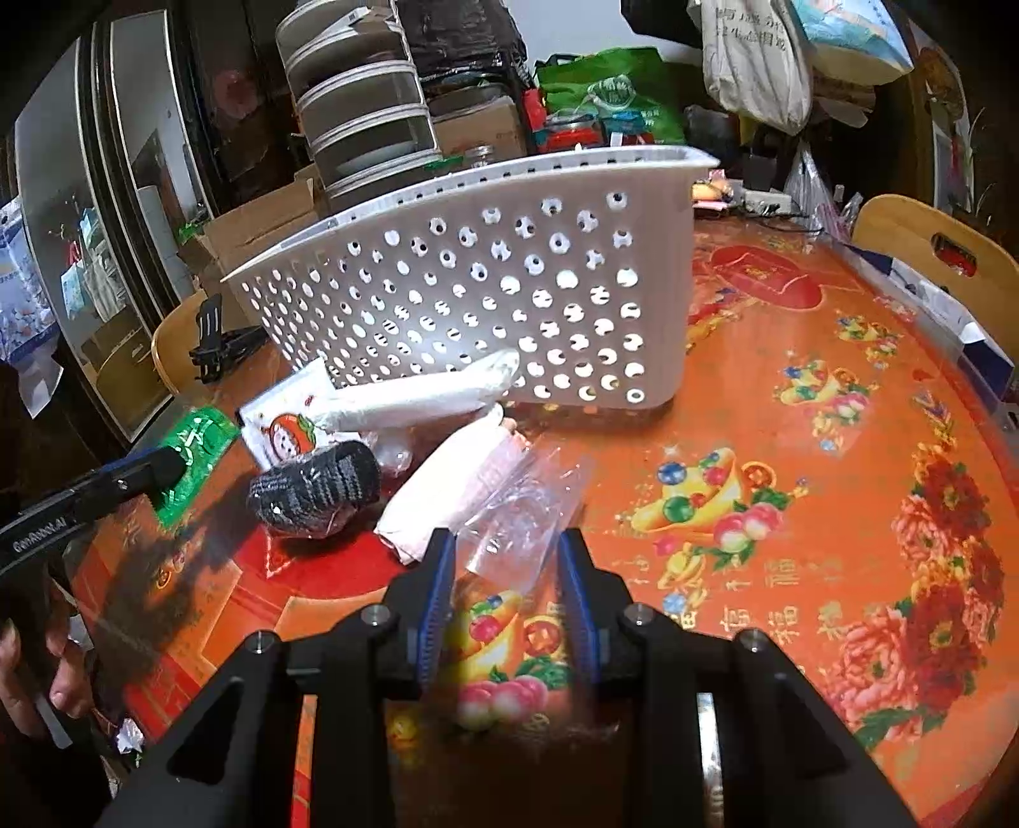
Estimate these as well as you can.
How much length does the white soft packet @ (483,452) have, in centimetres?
about 7.3 centimetres
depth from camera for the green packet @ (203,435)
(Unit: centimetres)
about 16.8 centimetres
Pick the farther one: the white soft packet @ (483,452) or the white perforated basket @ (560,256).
the white soft packet
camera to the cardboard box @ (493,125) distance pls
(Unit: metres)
about 0.777 metres
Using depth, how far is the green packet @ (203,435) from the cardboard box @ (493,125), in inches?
about 40.2 inches
